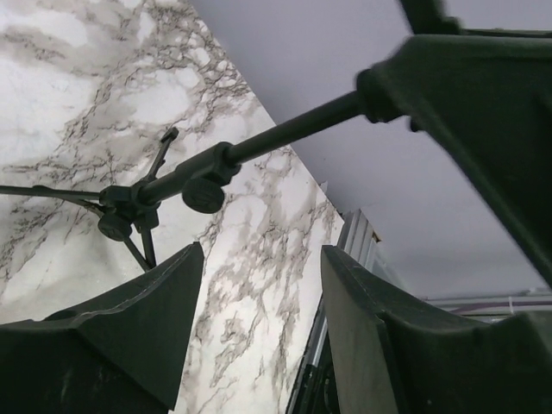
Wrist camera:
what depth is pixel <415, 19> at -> 100 mm
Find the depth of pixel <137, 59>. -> 334 mm
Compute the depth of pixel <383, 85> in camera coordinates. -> 98 mm
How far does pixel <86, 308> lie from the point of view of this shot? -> 79 mm
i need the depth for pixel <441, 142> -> 93 mm
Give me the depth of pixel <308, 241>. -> 493 mm
